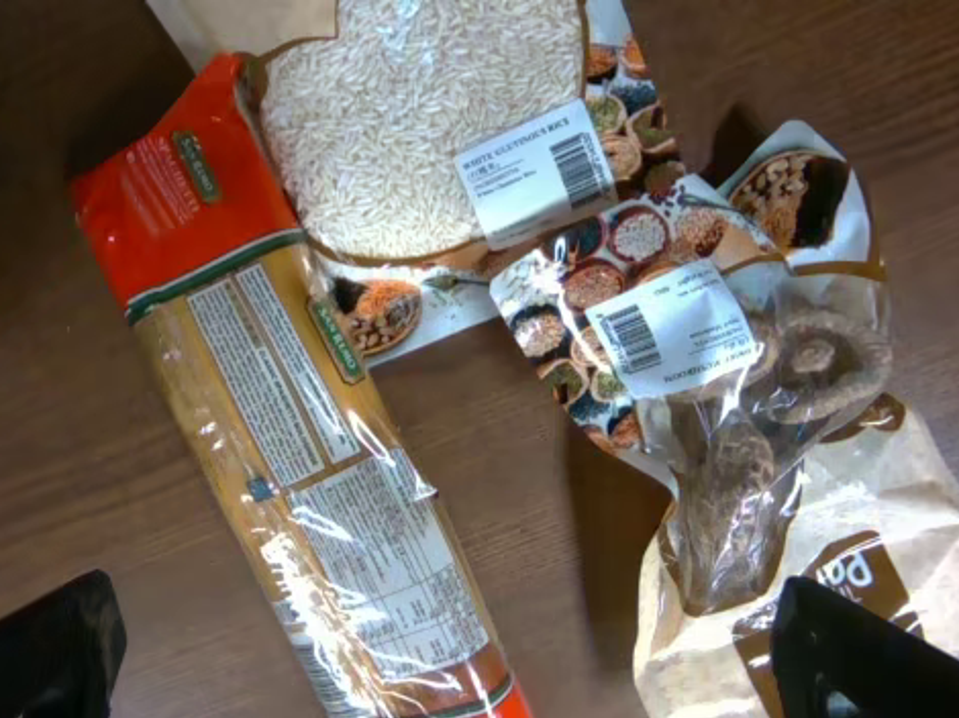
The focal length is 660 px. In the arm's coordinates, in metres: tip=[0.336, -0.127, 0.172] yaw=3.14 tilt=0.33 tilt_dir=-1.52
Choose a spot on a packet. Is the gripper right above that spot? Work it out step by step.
Packet: at (329, 506)
Going straight down, the gripper lands at: (459, 404)
Error right in the picture ≈ -0.046 m
Error up in the picture ≈ -0.030 m
Picture right, in the arm's axes = (cos(yaw), sin(yaw)) = (cos(3.14), sin(3.14)) = (-1.000, 0.002)
Picture up, in the arm's axes = (-sin(yaw), cos(yaw)) = (-0.002, -1.000)
Move = error right × picture right + error up × picture up = -0.046 × (-1.000, 0.002) + (-0.030) × (-0.002, -1.000) = (0.046, 0.030) m
New position = tip + move = (0.336, -0.127) + (0.046, 0.030) = (0.382, -0.097) m
Distance to move = √(0.046² + 0.030²) = 0.055 m
Lined up (within 0.02 m)? 0.055 ≥ 0.02, so no
